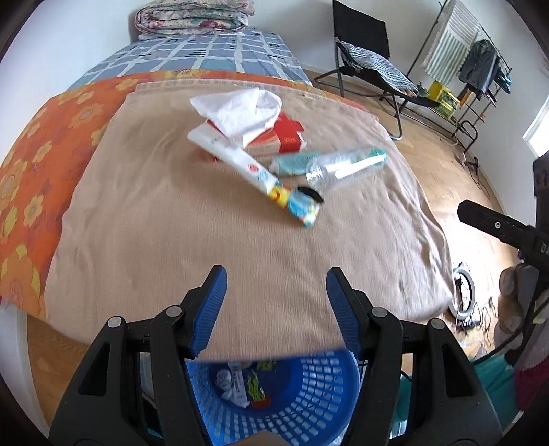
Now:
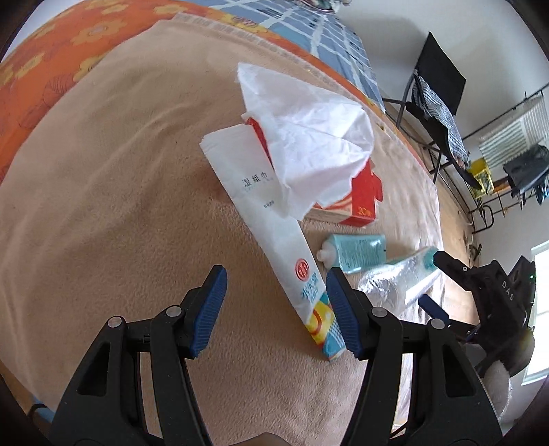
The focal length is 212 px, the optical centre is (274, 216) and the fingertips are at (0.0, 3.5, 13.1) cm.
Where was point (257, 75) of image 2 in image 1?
[201, 100]
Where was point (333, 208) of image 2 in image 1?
[260, 140]
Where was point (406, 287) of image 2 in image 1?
[336, 167]
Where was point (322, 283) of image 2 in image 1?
[272, 177]
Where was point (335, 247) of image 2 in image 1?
[277, 162]
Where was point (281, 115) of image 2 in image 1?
[217, 110]
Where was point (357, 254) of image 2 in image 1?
[297, 163]
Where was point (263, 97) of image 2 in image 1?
[206, 108]
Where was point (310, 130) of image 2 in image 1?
[233, 111]
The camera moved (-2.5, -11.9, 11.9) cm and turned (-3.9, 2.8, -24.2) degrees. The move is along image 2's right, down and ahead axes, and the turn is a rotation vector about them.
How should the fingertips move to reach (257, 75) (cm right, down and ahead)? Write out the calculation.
Match in image 1: (201, 100)
Lens distortion: too large to triangulate
Estimated depth ~ 12.7 cm
Right of the camera ~ -1.2 cm
Down from the camera ~ -10.0 cm
From the fingertips = (right, down, depth) - fingertips = (-1.2, -10.0, 12.7) - (0.0, 3.5, 13.1) = (-1.2, -13.5, -0.4) cm
Would closing now pinch that exact spot? no
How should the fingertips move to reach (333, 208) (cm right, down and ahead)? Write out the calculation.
Match in image 1: (260, 140)
Lens distortion: small
Corrected for the turn = (260, 140) rotated by (3.9, -2.8, 24.2) degrees = (286, 122)
Disparity in y = 122 - 208 = -86 px
Pixels from centre = 122 - 216 = -94 px
Depth = (focal length * move down - pixels from centre * move ahead) / disparity = (212 * (-11.9) - (-94) * 11.9) / (-86) = (-2522.8 - (-1118.6)) / (-86) = -1404.2 / (-86) = 16.3 cm
Right of the camera = (x - centre x) * depth / focal length = (333 - 274) * 16.3 / 212 = 4.5 cm
Down from the camera = (y - centre y) * depth / focal length = (208 - 216) * 16.3 / 212 = -0.6 cm
From the fingertips = (right, down, depth) - fingertips = (4.5, -0.6, 16.3) - (0.0, 3.5, 13.1) = (4.5, -4.1, 3.2) cm
Would closing now pinch that exact spot? no
